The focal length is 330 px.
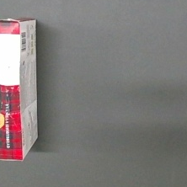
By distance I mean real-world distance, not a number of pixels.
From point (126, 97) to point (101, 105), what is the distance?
0.150 feet

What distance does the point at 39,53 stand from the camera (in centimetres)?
54.7

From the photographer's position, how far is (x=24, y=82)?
0.489m

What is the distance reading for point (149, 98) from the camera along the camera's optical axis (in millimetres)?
553

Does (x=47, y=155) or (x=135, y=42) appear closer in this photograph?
(x=135, y=42)

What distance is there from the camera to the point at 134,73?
54.5 cm

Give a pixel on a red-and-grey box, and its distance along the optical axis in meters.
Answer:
(14, 90), 0.464 meters

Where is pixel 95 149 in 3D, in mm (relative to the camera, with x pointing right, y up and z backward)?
(4, -99, -583)

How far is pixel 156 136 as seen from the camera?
22.47 inches

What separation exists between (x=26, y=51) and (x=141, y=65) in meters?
0.187

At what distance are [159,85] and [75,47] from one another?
0.155m

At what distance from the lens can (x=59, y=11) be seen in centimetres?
52.6

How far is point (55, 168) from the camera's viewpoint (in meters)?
0.597

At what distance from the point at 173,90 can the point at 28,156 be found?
0.281m

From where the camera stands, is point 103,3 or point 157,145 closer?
point 103,3

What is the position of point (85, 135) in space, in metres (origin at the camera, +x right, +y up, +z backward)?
(-0.013, -0.074, -0.577)

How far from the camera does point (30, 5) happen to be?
0.525 m

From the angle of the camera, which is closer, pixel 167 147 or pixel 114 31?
pixel 114 31
